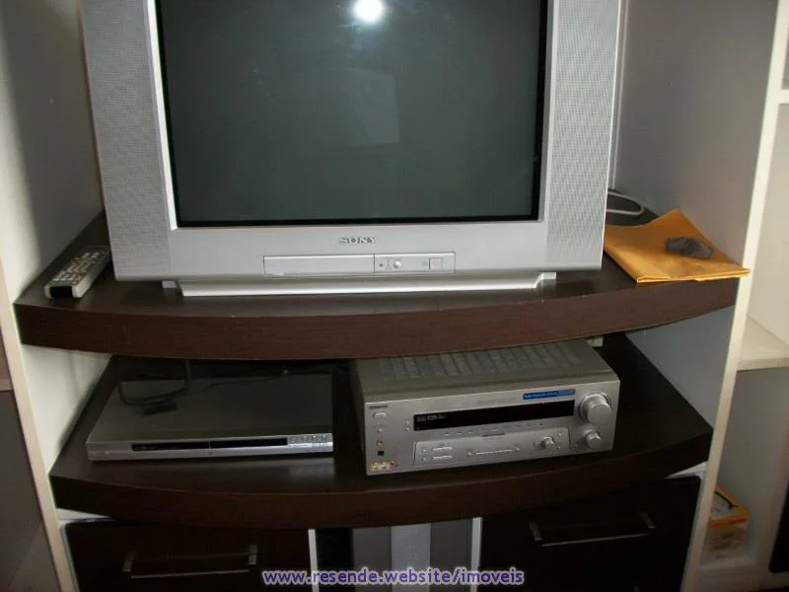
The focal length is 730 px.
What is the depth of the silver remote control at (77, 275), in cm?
122.6
